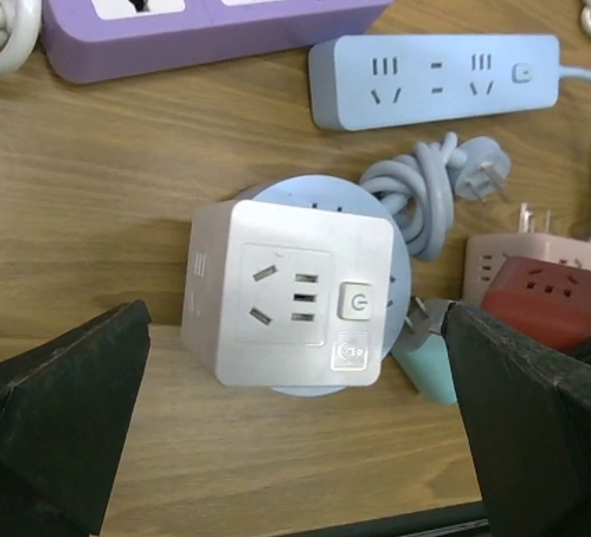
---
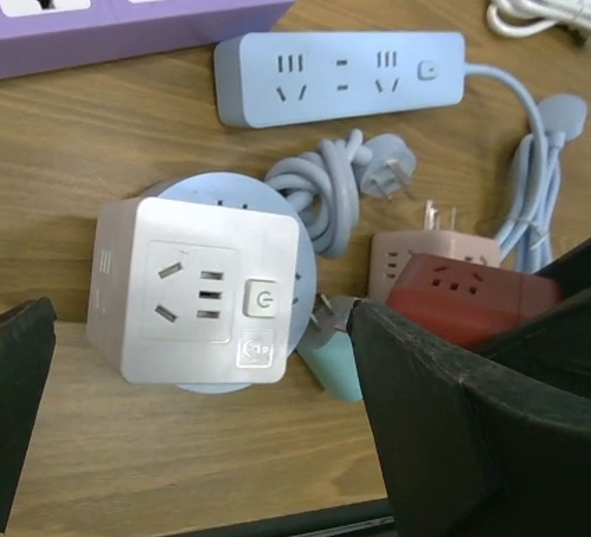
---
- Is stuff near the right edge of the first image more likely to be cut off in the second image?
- no
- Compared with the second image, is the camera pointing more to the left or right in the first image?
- left
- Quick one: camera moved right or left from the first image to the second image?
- right
